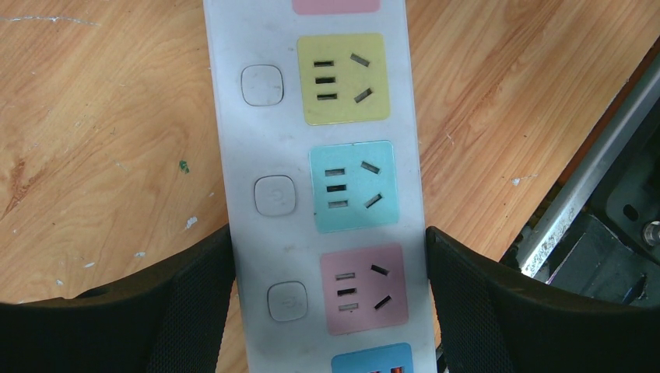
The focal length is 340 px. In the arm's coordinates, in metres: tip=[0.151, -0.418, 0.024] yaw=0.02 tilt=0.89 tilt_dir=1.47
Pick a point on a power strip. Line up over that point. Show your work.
Power strip: pixel (310, 56)
Where the gripper would land: (334, 231)
Gap right in the picture ≈ -0.014 m
Gap up in the picture ≈ 0.067 m
Picture right, in the arm's axes = (cos(yaw), sin(yaw)) = (cos(0.02), sin(0.02)) = (1.000, 0.020)
Picture up, in the arm's axes = (-sin(yaw), cos(yaw)) = (-0.020, 1.000)
Move = gap right × picture right + gap up × picture up = -0.014 × (1.000, 0.020) + 0.067 × (-0.020, 1.000) = (-0.015, 0.067) m
Target = tip + move = (0.151, -0.418) + (-0.015, 0.067) = (0.136, -0.351) m
Distance to move = √((-0.015)² + 0.067²) = 0.069 m
Lined up before the move (within 0.02 m)? 0.069 ≥ 0.02, so no
